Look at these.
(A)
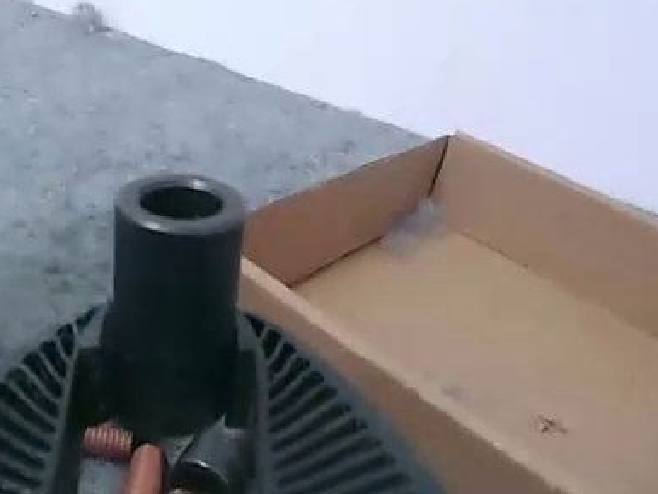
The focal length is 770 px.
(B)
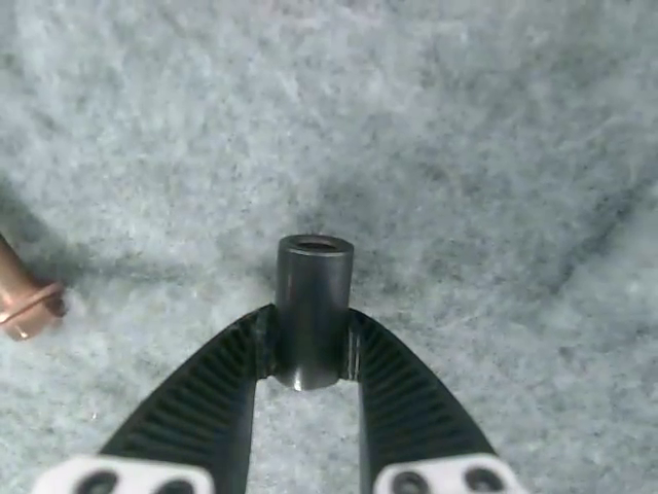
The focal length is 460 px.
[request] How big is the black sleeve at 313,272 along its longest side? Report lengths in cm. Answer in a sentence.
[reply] The longest measurement of the black sleeve at 313,272 is around 3.9 cm.
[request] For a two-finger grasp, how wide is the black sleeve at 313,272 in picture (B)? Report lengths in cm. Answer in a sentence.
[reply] In reality, the black sleeve at 313,272 in picture (B) is 1.7 cm wide.
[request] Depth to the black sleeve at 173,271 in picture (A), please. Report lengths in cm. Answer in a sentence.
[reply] The black sleeve at 173,271 in picture (A) lies at roughly 10.5 cm from the camera.
